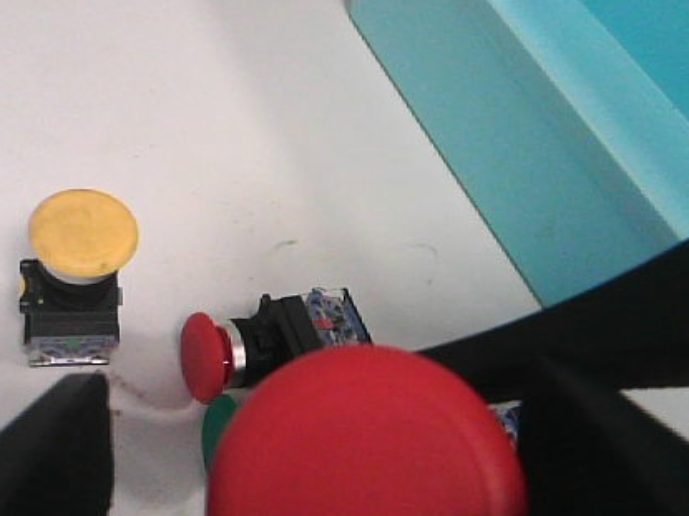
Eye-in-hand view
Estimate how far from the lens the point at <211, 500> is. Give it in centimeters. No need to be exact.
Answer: The depth is 11cm.
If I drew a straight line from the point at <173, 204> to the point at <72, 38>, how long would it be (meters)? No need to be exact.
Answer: I'd say 0.12m.
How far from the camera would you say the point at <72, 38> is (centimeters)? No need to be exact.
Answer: 43cm or so.
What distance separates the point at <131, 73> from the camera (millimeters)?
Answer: That's 433mm.
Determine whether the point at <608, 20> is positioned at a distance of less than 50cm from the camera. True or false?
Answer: False.
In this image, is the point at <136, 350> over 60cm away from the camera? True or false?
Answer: False.
